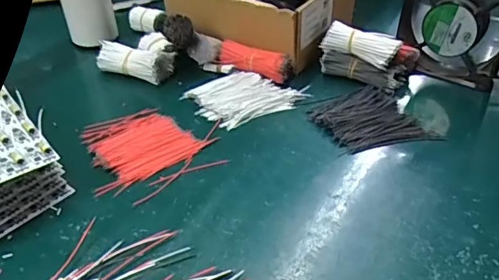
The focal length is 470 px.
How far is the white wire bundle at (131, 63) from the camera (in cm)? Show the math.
Endpoints: (98, 52), (173, 71)
Physical size: about 9.8 cm
Size in the image = sqrt((173 - 98)^2 + (71 - 52)^2) = 77 px
Depth = focal length * physical size / size in the image = 470 * 9.8 / 77 = 59.8 cm
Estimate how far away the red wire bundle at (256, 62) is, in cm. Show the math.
Endpoints: (220, 48), (292, 73)
Physical size: about 9.5 cm
Size in the image = sqrt((292 - 220)^2 + (73 - 48)^2) = 76 px
Depth = focal length * physical size / size in the image = 470 * 9.5 / 76 = 58.8 cm
